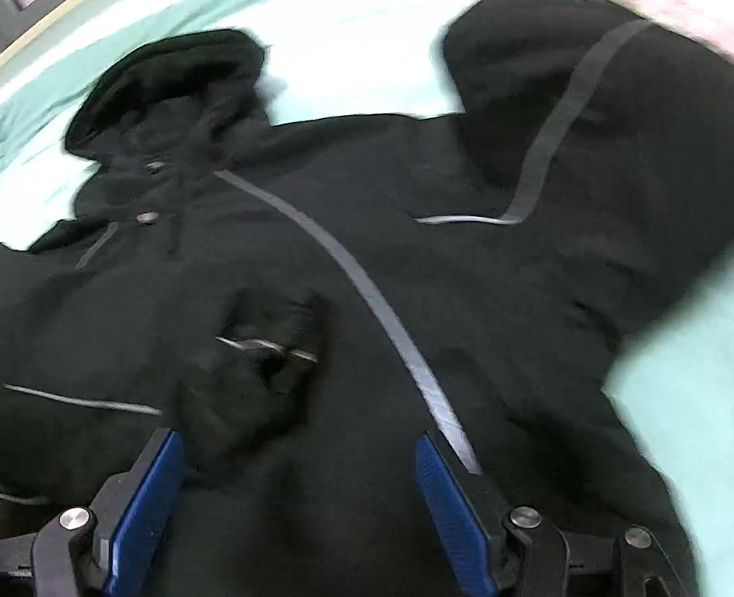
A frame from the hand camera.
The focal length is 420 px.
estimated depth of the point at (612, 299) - 138 mm.
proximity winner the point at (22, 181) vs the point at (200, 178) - The point at (200, 178).
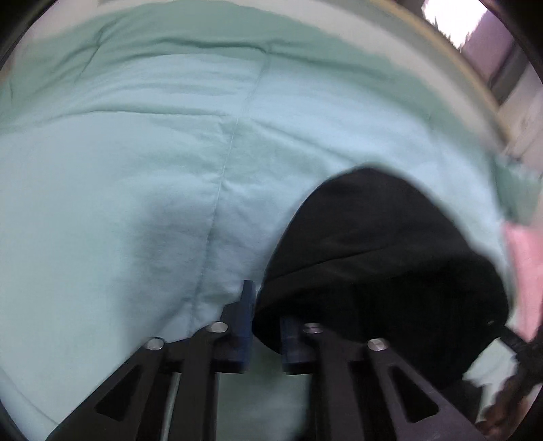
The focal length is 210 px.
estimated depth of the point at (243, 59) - 230 mm.
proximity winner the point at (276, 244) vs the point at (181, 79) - The point at (276, 244).
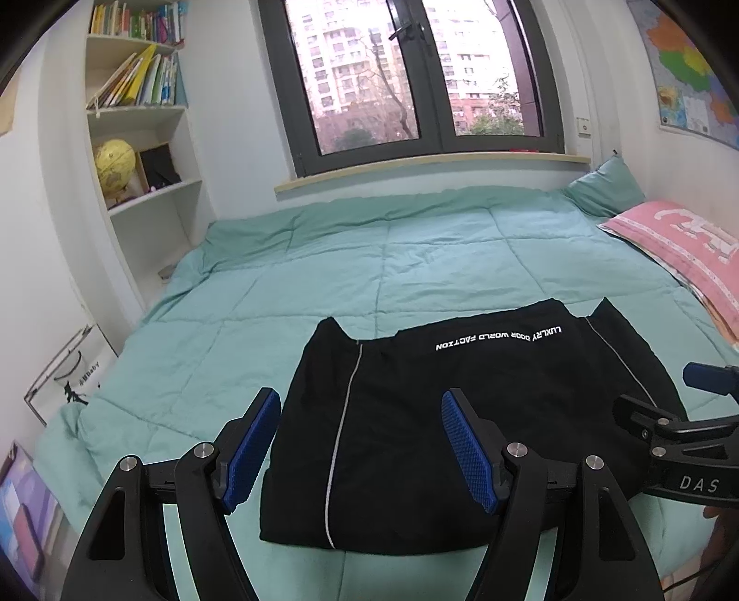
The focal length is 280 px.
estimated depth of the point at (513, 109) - 831 mm.
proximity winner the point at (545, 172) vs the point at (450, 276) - The point at (450, 276).
